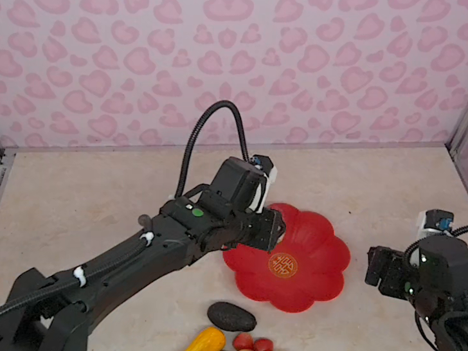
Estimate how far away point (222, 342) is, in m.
0.876
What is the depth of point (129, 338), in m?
0.920
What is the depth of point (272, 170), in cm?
79.3
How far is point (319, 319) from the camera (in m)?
0.937
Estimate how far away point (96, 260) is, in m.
0.540
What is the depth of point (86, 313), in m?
0.472
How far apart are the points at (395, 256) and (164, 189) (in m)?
0.581
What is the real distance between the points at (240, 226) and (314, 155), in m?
0.567
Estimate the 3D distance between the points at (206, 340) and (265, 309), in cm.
14.4
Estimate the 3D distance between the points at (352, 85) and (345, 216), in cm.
31.0
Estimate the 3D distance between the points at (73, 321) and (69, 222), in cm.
65.2
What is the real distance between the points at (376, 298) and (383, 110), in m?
0.484
